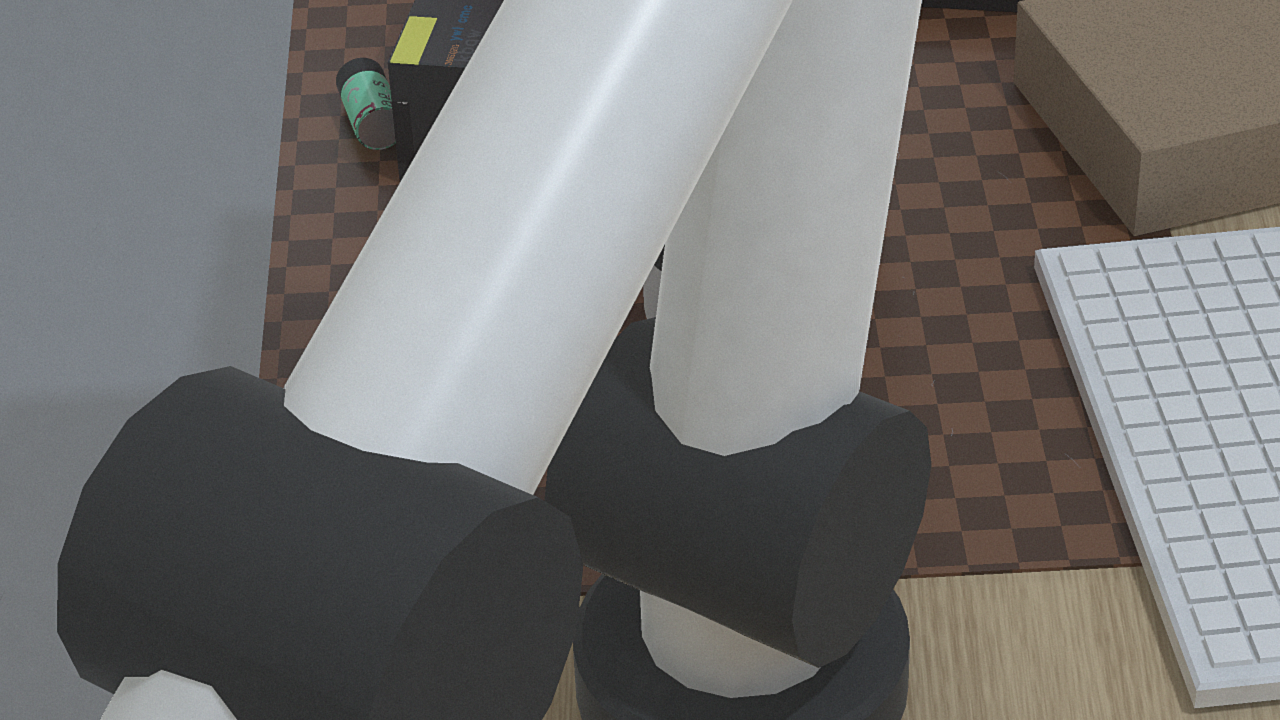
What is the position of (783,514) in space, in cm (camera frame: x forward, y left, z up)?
(109.1, -5.3, -5.7)

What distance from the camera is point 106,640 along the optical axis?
847 mm

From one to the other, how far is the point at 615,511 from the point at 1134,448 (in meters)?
0.292

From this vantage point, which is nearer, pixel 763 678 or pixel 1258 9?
pixel 763 678

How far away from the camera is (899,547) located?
45.87 inches

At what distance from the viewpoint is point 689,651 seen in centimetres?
116.4

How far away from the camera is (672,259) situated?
1.099 meters

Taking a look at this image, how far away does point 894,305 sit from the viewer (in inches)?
56.00

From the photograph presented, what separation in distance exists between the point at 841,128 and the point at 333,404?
0.891 ft

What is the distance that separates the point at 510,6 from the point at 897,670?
383 millimetres

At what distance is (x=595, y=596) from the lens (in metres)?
1.220

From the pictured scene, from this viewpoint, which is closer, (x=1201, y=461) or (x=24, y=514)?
(x=1201, y=461)

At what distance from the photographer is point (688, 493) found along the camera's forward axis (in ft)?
3.640

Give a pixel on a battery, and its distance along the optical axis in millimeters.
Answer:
[367,102], 1528 millimeters

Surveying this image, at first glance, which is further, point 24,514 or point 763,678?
point 24,514

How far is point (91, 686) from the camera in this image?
2253mm

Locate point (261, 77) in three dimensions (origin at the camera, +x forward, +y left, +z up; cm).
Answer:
(290.4, 37.0, 27.6)

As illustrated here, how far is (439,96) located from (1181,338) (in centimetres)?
38.5
